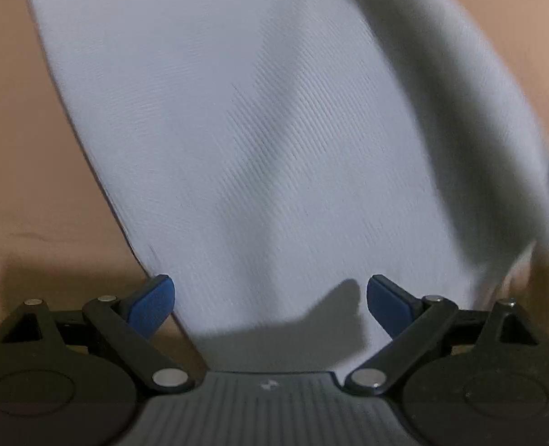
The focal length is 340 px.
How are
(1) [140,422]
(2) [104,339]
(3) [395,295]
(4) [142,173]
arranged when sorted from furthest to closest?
(4) [142,173], (3) [395,295], (2) [104,339], (1) [140,422]

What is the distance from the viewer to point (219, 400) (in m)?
0.062

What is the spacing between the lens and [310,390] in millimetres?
65

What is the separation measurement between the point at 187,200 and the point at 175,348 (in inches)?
2.97

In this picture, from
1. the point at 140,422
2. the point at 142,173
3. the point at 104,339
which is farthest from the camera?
the point at 142,173

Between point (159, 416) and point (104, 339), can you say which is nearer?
point (159, 416)

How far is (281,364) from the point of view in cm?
16.3

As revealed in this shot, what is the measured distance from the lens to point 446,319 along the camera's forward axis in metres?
0.088

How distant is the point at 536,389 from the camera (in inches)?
2.02

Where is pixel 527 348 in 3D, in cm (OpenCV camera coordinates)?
(6.7, 3.3, 6.6)

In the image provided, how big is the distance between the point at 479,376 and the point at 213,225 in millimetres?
124

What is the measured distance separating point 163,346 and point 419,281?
0.449 feet

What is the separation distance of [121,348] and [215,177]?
0.094m

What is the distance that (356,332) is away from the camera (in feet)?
0.542

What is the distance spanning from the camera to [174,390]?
0.209 ft

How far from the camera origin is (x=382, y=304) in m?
0.125

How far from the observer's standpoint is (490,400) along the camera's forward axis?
0.053 m

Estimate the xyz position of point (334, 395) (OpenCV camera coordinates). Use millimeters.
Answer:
(13, 36, 64)

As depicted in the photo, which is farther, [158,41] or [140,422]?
[158,41]

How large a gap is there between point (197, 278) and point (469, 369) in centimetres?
12.3

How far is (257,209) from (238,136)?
0.034 meters

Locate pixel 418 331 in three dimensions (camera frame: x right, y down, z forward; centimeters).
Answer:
(4.0, 3.0, 8.4)
